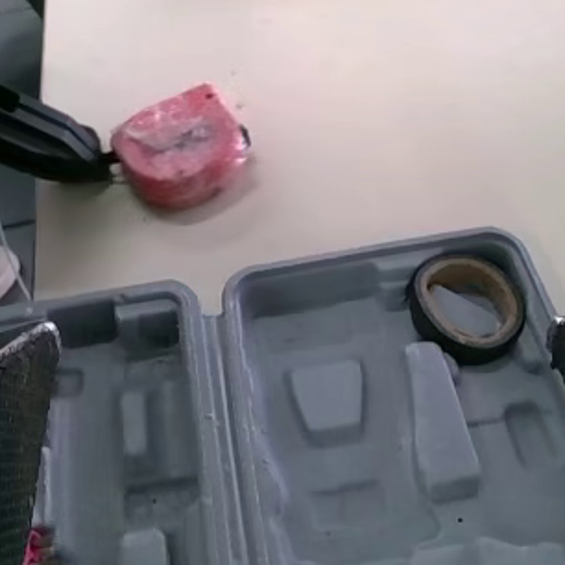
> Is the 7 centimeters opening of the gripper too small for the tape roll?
No.
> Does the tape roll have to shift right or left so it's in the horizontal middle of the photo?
left
